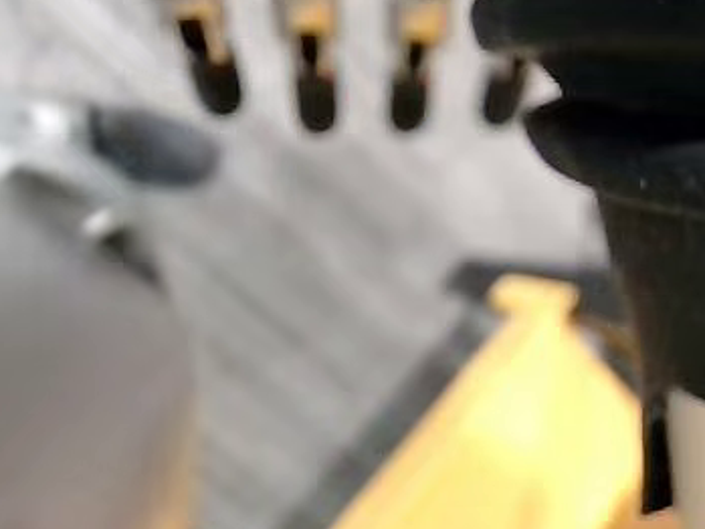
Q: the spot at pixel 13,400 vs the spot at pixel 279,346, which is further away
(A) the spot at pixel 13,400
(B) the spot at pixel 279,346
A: B
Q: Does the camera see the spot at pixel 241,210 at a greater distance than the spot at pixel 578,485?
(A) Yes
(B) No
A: A
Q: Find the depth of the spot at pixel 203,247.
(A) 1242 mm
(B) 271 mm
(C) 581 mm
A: C
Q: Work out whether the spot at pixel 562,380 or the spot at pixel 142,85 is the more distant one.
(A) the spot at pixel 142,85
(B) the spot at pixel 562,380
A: A
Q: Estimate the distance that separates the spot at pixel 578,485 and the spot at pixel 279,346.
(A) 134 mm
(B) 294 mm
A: B
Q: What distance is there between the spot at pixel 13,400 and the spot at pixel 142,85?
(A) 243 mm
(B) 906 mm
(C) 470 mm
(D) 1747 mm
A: C
